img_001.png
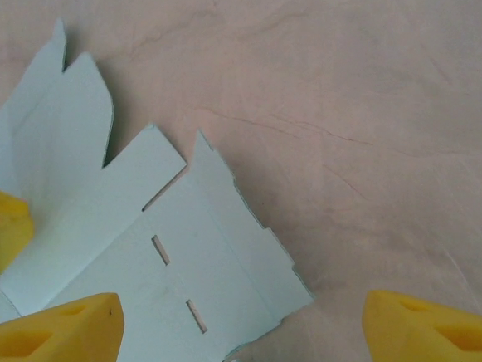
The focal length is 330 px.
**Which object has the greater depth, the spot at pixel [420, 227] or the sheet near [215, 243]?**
the sheet near [215, 243]

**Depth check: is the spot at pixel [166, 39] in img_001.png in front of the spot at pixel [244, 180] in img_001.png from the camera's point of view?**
no

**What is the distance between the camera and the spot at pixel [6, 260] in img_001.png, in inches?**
about 8.1 in

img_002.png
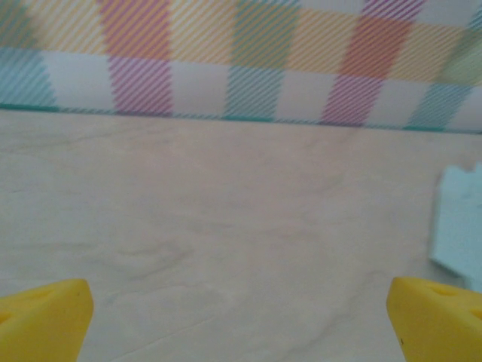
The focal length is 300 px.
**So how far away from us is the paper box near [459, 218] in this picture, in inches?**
about 15.4 in

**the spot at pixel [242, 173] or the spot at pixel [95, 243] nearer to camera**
the spot at pixel [95, 243]

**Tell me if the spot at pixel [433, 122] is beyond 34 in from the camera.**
no

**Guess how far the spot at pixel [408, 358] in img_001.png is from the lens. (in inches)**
about 2.8 in

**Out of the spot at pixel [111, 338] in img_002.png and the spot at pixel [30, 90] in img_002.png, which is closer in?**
the spot at pixel [111, 338] in img_002.png

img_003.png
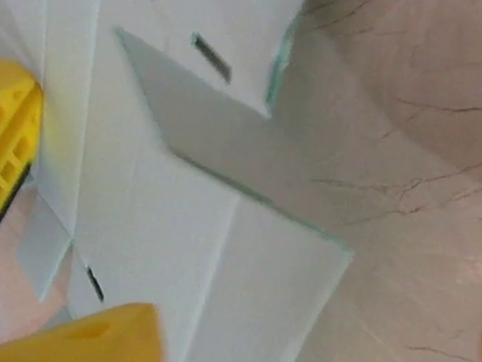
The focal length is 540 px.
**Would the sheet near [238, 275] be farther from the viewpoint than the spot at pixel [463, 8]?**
yes

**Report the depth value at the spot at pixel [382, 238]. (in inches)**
about 5.0 in

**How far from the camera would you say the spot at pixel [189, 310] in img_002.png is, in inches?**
about 10.3 in

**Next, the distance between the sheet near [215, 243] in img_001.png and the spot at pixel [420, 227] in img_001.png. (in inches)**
about 4.1 in

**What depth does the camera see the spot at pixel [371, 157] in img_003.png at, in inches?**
about 4.8 in

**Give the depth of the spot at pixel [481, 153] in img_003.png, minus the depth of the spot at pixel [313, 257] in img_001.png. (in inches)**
-2.4 in

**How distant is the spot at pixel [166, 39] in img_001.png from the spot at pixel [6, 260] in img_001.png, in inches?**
about 7.0 in

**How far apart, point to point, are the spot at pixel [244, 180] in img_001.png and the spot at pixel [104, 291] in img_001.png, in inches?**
about 5.0 in

